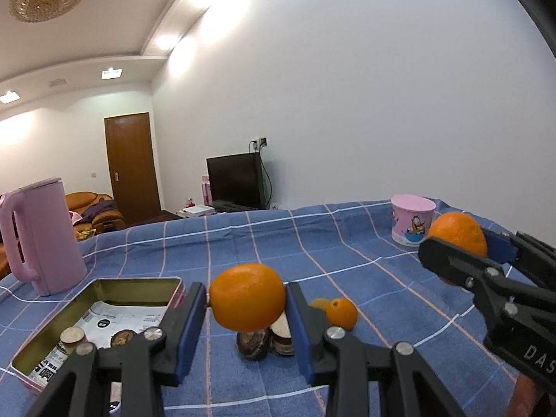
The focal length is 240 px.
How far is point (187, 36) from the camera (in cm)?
229.1
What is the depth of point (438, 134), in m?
0.73
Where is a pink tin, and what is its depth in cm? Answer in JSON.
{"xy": [413, 212], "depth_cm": 36.2}
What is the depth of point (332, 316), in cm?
21.6
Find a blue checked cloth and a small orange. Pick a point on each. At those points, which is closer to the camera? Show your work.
Blue checked cloth: pixel (235, 412), depth ≈ 14.5 cm
Small orange: pixel (247, 295), depth ≈ 10.5 cm
Depths: 10.5 < 14.5
Closer to the camera: small orange
